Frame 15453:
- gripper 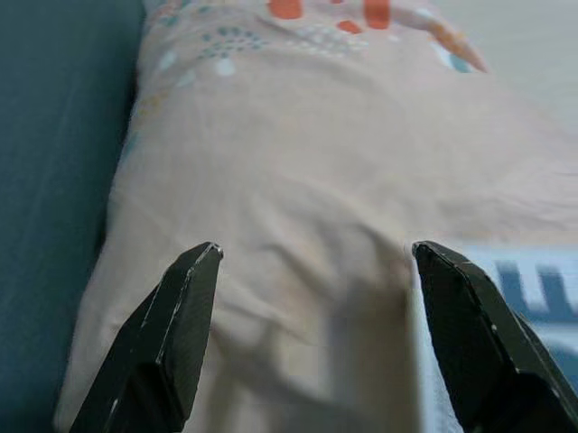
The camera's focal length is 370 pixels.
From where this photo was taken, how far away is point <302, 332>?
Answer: about 0.191 meters
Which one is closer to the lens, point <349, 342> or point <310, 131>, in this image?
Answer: point <349, 342>
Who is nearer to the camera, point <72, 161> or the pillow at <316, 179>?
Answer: the pillow at <316, 179>
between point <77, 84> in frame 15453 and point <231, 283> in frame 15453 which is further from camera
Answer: point <77, 84> in frame 15453
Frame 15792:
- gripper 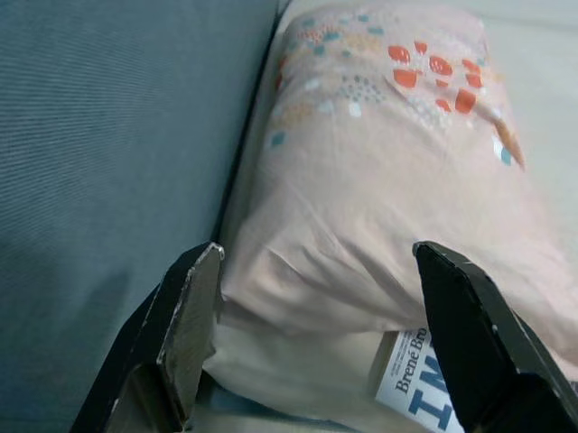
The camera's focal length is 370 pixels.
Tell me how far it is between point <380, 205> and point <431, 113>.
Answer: about 0.168 meters
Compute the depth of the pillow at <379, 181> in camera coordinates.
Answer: about 0.378 meters
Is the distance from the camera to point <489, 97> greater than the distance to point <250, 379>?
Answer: yes
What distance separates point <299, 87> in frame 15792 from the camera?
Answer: about 0.498 meters
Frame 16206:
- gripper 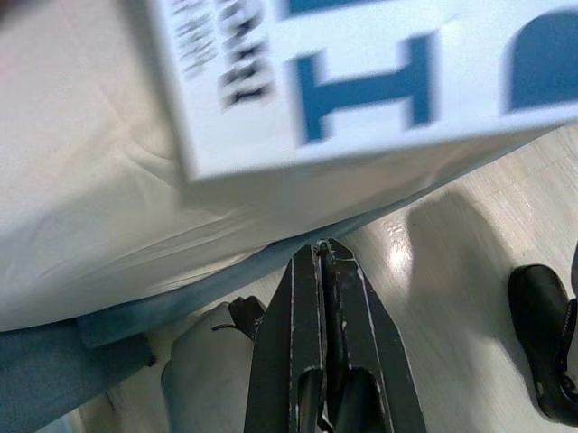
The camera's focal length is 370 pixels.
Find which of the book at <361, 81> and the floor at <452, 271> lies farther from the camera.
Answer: the floor
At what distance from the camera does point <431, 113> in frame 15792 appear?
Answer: about 0.450 meters
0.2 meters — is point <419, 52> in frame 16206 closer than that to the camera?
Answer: yes
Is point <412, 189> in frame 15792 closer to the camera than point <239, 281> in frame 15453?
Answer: no
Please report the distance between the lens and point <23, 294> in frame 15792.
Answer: about 0.131 meters
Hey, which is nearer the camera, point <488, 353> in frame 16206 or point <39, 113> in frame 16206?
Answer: point <39, 113> in frame 16206
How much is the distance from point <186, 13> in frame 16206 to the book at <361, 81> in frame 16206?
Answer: about 0.060 meters
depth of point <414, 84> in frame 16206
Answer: about 0.116 meters
